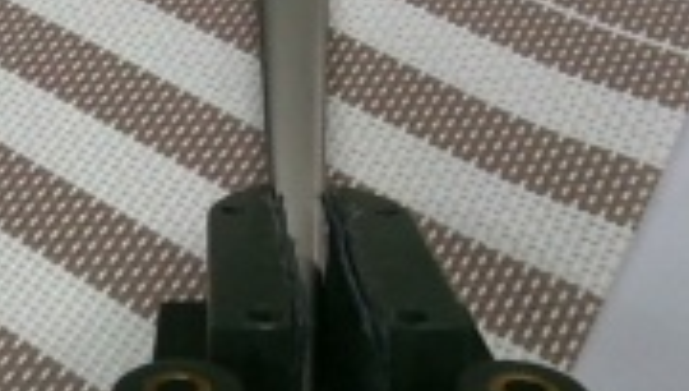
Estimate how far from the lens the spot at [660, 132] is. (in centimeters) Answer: 13.3
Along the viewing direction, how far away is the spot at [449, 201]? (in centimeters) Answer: 12.4
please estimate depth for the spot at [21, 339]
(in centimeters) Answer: 10.7
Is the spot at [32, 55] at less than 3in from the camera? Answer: no
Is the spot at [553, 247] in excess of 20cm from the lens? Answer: no
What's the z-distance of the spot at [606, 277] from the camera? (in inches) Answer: 4.8
